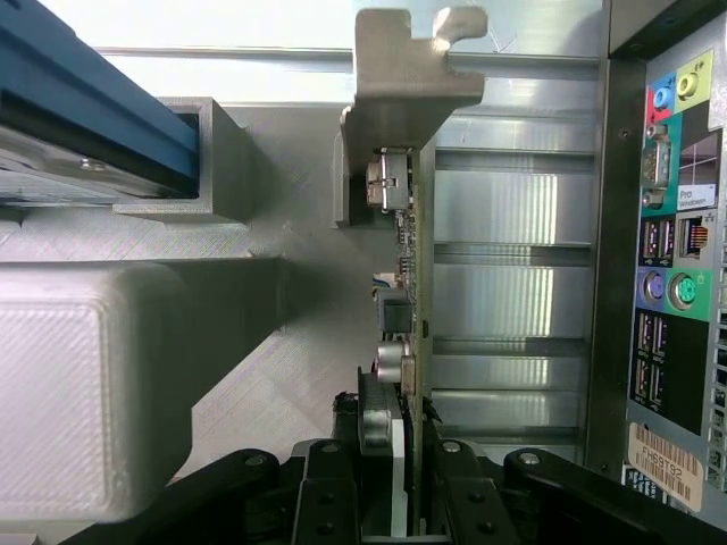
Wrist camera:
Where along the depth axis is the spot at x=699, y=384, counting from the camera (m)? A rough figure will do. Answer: 0.14 meters.
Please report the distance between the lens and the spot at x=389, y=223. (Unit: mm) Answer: 183 millimeters.
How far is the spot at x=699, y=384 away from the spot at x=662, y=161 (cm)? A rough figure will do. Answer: 8 centimeters.
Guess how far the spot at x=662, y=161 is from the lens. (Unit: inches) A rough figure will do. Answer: 6 inches.
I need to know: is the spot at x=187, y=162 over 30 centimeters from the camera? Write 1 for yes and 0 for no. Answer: 0
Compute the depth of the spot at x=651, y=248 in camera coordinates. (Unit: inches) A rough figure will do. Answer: 7 inches.
